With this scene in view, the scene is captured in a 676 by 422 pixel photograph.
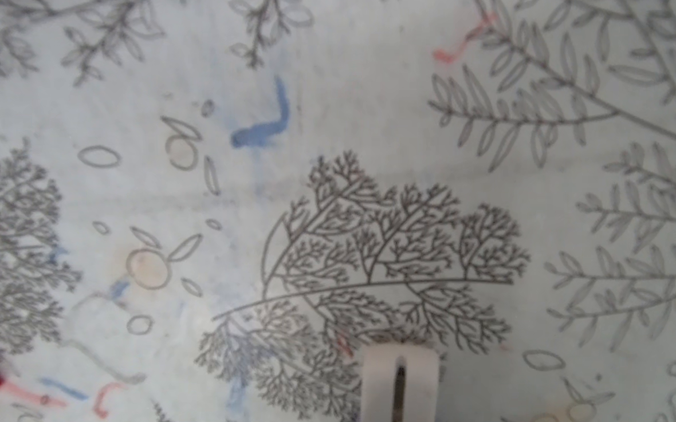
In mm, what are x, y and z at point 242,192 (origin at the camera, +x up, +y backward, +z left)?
(3, -81, 18)

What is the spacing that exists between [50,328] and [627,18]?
0.434 feet

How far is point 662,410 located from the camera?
3.02 inches

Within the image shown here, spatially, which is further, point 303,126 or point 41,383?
point 41,383

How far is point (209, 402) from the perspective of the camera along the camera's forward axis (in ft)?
0.317

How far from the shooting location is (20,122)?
85 millimetres

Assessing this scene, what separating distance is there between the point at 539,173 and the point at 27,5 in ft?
0.314

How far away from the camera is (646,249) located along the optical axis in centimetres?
6.9

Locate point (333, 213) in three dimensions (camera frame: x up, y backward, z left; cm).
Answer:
(-0.1, -7.9, 0.0)

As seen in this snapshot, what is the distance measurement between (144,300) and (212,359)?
0.019 m

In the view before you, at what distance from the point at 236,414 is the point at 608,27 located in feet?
0.358

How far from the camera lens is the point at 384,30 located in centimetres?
6.8

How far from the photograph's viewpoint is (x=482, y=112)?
6.8 cm

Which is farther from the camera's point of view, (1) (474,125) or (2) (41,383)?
(2) (41,383)

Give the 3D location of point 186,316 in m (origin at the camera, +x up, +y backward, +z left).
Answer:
(-0.022, -0.091, 0.033)

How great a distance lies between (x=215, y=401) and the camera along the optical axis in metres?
0.096

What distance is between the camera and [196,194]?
83 mm

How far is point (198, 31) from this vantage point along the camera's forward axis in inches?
2.93

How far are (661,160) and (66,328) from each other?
13.1 centimetres

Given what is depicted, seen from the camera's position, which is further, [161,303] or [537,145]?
[161,303]
